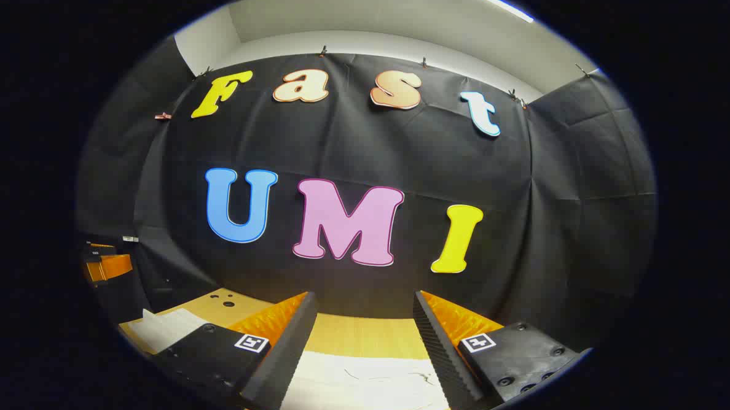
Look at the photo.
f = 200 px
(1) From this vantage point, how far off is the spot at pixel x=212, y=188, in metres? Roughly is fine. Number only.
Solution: 0.62
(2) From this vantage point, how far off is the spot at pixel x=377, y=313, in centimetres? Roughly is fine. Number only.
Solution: 70
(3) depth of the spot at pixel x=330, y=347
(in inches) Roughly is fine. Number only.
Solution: 19
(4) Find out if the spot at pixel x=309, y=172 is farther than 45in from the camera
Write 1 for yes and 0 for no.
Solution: 0
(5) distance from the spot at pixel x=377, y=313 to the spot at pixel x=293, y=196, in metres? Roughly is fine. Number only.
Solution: 0.63
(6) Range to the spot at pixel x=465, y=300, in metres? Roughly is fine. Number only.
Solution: 0.70
